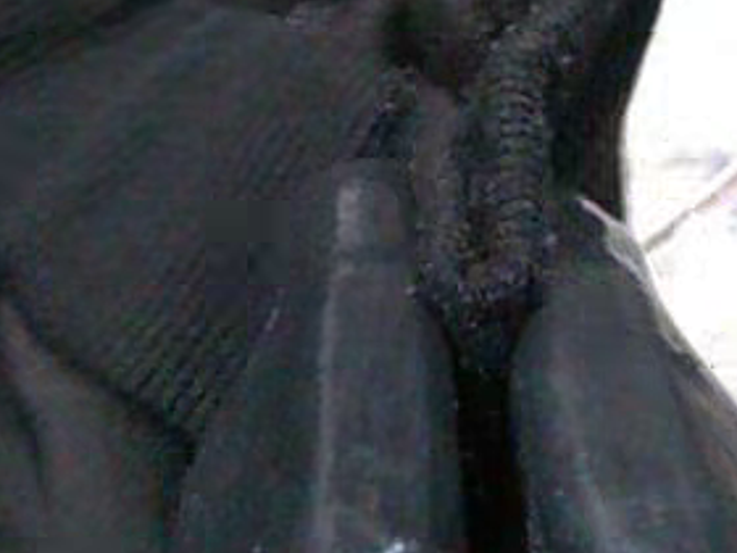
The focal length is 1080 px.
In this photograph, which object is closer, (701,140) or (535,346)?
(535,346)

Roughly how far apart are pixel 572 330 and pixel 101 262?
43 mm

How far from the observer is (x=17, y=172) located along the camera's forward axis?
9.2 centimetres

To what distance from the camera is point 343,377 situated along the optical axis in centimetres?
5.8

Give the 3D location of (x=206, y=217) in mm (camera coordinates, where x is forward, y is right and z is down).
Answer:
(89, -13, -5)

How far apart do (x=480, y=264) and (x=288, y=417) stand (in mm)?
15

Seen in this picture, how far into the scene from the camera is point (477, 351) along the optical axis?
2.57 inches

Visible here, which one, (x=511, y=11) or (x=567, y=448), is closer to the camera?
(x=567, y=448)

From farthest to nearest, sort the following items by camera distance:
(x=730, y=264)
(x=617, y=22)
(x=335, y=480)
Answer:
(x=730, y=264) → (x=617, y=22) → (x=335, y=480)

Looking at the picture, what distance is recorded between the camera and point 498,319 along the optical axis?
0.065 meters

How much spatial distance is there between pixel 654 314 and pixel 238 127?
0.042 m

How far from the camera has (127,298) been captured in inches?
3.44

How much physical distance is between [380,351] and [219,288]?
31 millimetres

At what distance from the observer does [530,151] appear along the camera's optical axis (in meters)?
0.069

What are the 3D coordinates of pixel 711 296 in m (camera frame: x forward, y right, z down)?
(0.766, 0.244, 0.013)

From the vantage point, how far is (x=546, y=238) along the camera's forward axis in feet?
0.217

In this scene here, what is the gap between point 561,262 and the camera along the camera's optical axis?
6.7 centimetres

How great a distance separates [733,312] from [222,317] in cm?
72.7

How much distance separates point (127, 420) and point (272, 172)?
0.023 metres

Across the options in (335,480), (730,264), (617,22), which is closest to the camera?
(335,480)

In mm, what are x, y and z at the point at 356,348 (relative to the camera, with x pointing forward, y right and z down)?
(60, -1, 4)

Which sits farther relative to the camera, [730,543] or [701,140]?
[701,140]

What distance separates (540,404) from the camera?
0.061 m
